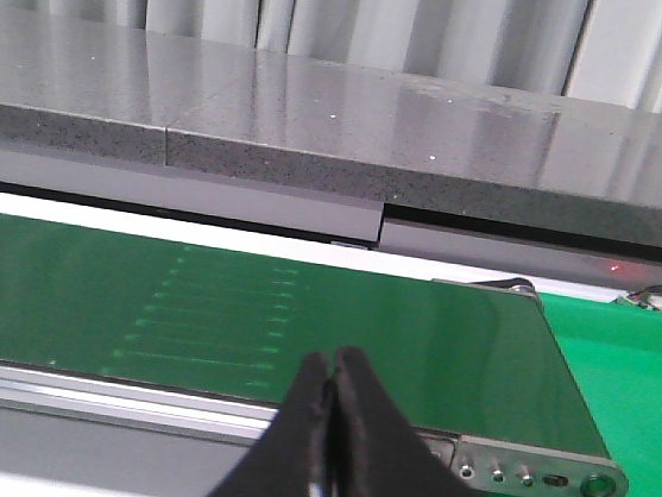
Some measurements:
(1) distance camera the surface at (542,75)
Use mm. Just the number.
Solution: 1078
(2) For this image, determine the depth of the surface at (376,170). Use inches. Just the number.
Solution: 21.9
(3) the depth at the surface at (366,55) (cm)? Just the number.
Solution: 109.6
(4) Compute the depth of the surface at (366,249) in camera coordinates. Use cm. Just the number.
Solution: 61.1
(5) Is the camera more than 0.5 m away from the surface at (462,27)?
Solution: Yes.
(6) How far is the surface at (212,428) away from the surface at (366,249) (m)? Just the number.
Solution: 0.350
